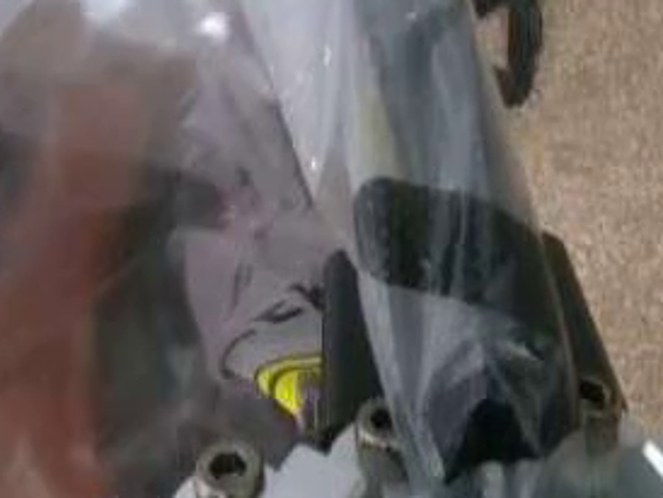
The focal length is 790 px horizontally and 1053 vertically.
Input: From the camera's point of view, is the surface at (552, 30) more than 1m away?
Output: No
Input: Find the depth of the surface at (620, 298). (in meters) Round it.
Output: About 0.41m from the camera.
Input: Camera distance of the surface at (572, 124) in meters? Round it.
Output: Close to 0.43m.
